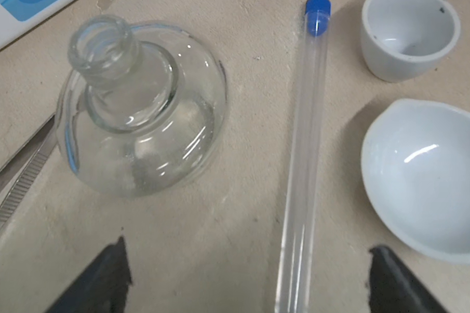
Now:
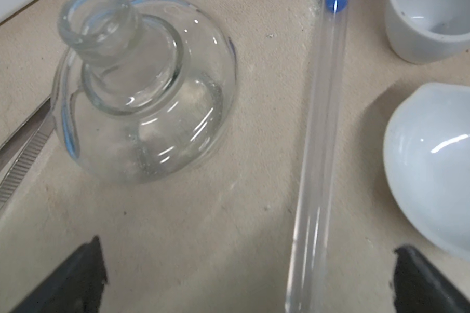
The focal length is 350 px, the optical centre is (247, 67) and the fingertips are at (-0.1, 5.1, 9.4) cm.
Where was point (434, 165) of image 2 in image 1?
[407, 174]
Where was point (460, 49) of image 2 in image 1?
[429, 67]
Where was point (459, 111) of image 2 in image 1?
[428, 124]
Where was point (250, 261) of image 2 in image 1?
[241, 270]
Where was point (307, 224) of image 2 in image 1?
[294, 233]
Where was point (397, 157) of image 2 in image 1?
[374, 167]
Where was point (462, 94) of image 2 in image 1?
[431, 108]
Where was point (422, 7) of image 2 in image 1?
[393, 31]
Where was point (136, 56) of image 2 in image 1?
[137, 80]
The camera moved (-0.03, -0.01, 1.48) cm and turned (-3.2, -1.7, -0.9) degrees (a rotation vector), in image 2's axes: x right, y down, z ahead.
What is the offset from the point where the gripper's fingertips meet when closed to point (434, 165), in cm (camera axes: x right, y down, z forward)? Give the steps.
Match in image 1: (407, 174)
Lens distortion: small
With the camera's turn undone = (407, 174) rotated by (3.2, 1.7, 0.9) degrees = (416, 157)
Shift in x = 416 - 434 = -18 px
Pixels from centre = 416 - 247 = 169 px
Depth = (focal length · move right - pixels from centre · move ahead) / shift = (350 · (-0.03) - 169 · 1.48) / (-18) = (-10.5 - 250.12) / (-18) = -260.62 / (-18) = 14.5 cm
Right of the camera ≈ 7.9 cm
Down from the camera ≈ 3.8 cm
Offset = (right, down, depth) - fingertips = (7.9, 3.8, 14.5) - (-0.1, 5.1, 9.4) = (8.0, -1.3, 5.1) cm
Between the fingers? no
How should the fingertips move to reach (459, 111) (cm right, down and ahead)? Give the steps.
Match in image 1: (428, 124)
Lens distortion: small
With the camera's turn undone = (428, 124) rotated by (3.2, 1.7, 0.9) degrees = (439, 108)
Shift in x = 439 - 459 = -20 px
Pixels from centre = 439 - 247 = 192 px
Depth = (focal length · move right - pixels from centre · move ahead) / shift = (350 · (-0.03) - 192 · 1.48) / (-20) = (-10.5 - 284.16) / (-20) = -294.66 / (-20) = 14.7 cm
Right of the camera = (x - centre x) · depth / focal length = (459 - 247) · 14.7 / 350 = 8.9 cm
Down from the camera = (y - centre y) · depth / focal length = (111 - 67) · 14.7 / 350 = 1.8 cm
Offset = (right, down, depth) - fingertips = (8.9, 1.8, 14.7) - (-0.1, 5.1, 9.4) = (9.0, -3.3, 5.3) cm
Between the fingers? no
